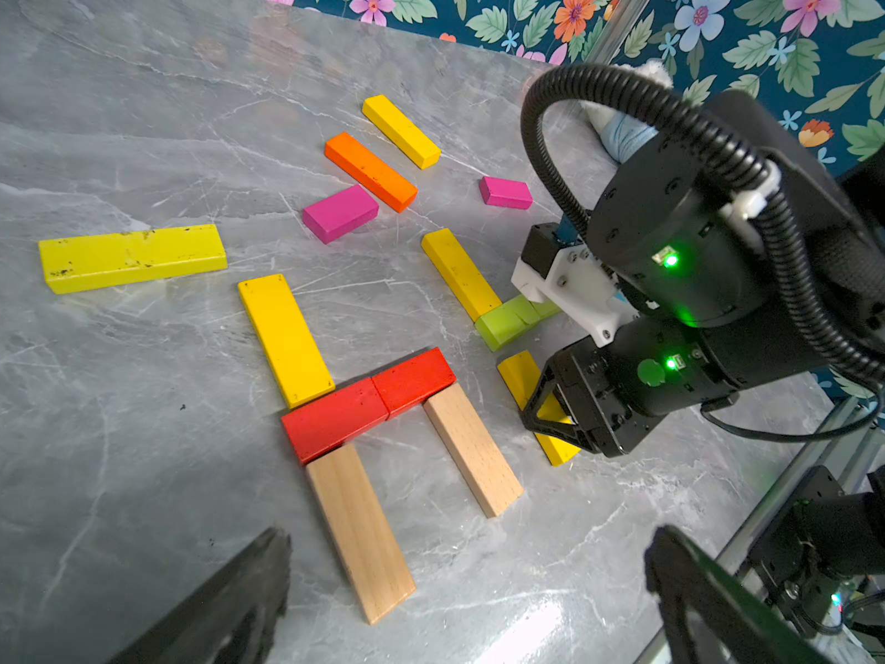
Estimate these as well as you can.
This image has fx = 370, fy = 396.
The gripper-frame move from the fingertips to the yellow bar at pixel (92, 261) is 23.3 centimeters left, 2.4 centimeters up and 15.7 centimeters forward.
